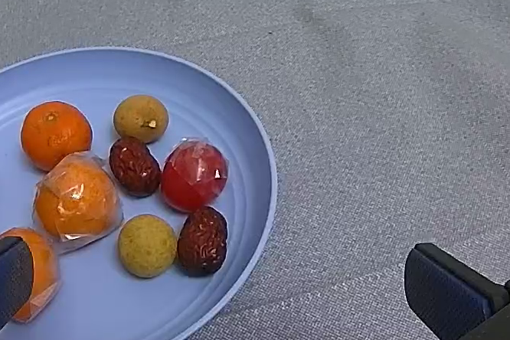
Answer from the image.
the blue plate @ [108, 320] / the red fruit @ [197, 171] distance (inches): 3.0
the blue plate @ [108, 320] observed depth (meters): 0.228
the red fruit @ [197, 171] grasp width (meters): 0.029
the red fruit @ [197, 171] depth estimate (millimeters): 256
